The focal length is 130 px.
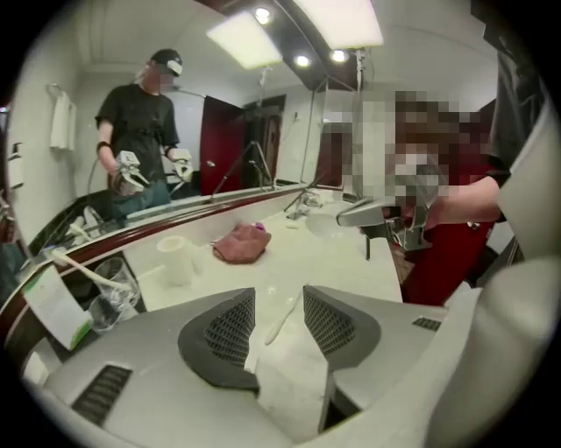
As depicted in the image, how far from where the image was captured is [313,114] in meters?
1.194

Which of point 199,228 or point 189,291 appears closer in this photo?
point 189,291

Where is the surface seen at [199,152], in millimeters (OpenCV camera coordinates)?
(-955, -857, 1392)

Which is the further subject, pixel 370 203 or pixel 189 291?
pixel 189 291

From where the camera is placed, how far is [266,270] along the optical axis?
35.0cm

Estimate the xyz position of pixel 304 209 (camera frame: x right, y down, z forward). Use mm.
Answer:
(166, -72, 772)

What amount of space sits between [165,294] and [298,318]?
30.0 cm

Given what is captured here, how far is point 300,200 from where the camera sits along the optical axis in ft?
2.499

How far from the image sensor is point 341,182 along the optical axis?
127.8 centimetres

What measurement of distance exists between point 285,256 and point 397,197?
0.335 metres

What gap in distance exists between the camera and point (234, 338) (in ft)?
0.247

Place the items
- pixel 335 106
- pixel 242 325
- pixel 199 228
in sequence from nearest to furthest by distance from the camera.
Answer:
pixel 242 325 → pixel 199 228 → pixel 335 106

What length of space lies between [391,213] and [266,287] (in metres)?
0.300

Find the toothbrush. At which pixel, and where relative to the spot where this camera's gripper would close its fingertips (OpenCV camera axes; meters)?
(280,324), offset (-0.001, 0.144, 0.106)

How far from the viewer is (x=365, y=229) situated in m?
0.220

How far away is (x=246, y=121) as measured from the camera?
1.698 meters

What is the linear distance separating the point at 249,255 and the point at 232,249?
0.188ft

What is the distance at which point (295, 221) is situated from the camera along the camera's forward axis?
68.6cm
